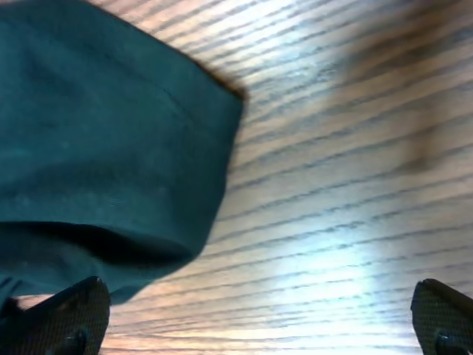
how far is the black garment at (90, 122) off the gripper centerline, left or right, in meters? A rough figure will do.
Roughly 0.07 meters left for the black garment at (90, 122).

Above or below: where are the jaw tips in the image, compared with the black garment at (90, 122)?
In the image, the jaw tips are below the black garment at (90, 122).

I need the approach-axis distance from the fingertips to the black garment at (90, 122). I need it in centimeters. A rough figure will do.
Estimated 6 centimeters.

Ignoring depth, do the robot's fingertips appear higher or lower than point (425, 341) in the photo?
The robot's fingertips are higher in the photo.

